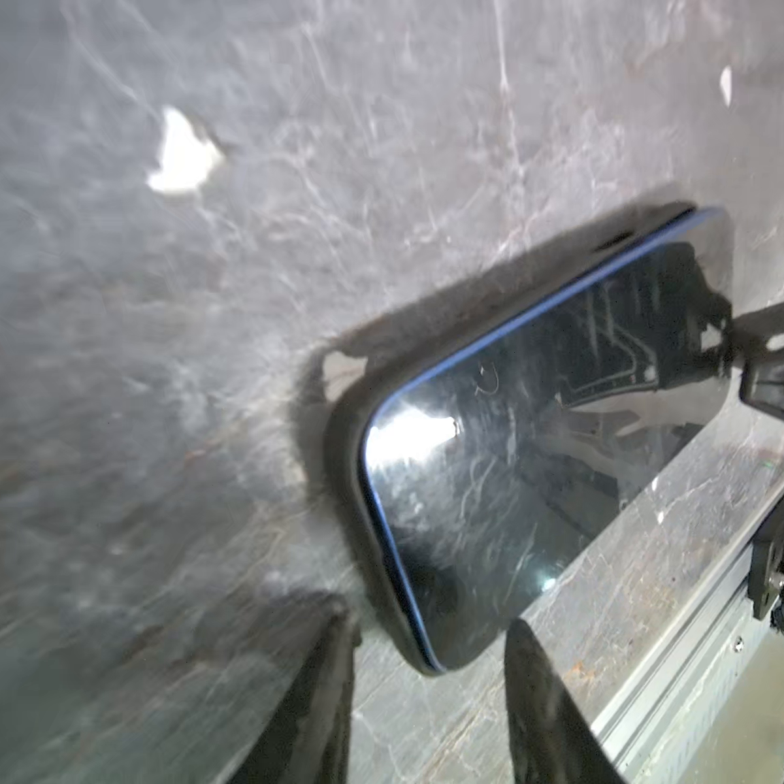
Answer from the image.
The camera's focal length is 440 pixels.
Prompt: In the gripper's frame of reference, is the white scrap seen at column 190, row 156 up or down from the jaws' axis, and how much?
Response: Up: 87 mm.

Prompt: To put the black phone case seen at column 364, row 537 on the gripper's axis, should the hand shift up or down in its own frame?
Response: Up.

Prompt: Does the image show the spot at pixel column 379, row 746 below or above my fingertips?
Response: Below.

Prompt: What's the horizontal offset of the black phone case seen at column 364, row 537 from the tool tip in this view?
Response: Left: 12 mm.

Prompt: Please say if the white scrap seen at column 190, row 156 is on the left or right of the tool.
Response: Left.

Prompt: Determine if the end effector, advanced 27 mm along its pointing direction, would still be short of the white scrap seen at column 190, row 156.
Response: No.

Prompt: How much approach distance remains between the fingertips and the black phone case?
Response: 6 mm.

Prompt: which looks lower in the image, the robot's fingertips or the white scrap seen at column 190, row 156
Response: The robot's fingertips.

